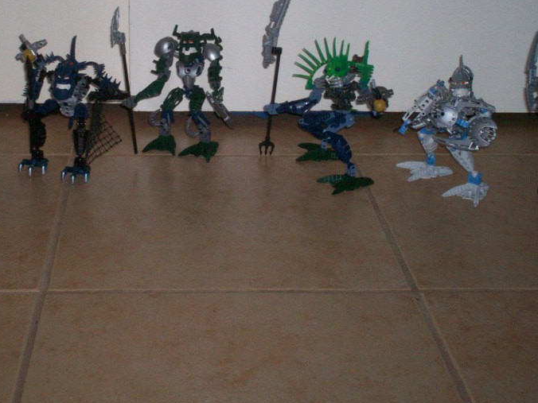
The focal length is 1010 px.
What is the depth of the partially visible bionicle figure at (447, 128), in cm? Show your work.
Opposite edges: (460, 56), (460, 197)
Real span ≈ 18.1 cm
Span in the image = 197 - 56 = 141 px
Depth = focal length × real span / span in the image = 1010 × 18.1 / 141 = 129.7 cm
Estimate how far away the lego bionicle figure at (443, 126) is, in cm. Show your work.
Opposite edges: (459, 56), (459, 197)
Real span ≈ 18.1 cm
Span in the image = 197 - 56 = 141 px
Depth = focal length × real span / span in the image = 1010 × 18.1 / 141 = 129.7 cm
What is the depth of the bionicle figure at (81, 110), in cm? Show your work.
Opposite edges: (73, 36), (73, 179)
Real span ≈ 18.7 cm
Span in the image = 179 - 36 = 143 px
Depth = focal length × real span / span in the image = 1010 × 18.7 / 143 = 132.1 cm
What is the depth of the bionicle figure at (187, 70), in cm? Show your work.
Opposite edges: (175, 26), (174, 154)
Real span ≈ 17.6 cm
Span in the image = √((175 - 174)² + (154 - 26)²) = 128 px
Depth = focal length × real span / span in the image = 1010 × 17.6 / 128 = 138.9 cm
